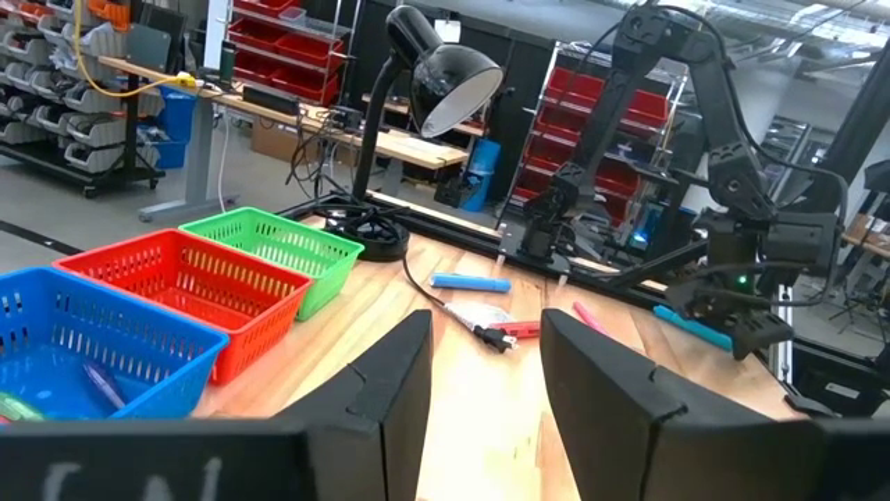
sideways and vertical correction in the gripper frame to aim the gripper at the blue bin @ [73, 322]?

The sideways and vertical offset from the gripper's axis to the blue bin @ [73, 322] is 27.8 centimetres to the left and 9.8 centimetres down.

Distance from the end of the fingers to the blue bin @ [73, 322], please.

The Euclidean distance from the gripper fingertips to the blue bin @ [73, 322] is 34.7 centimetres.

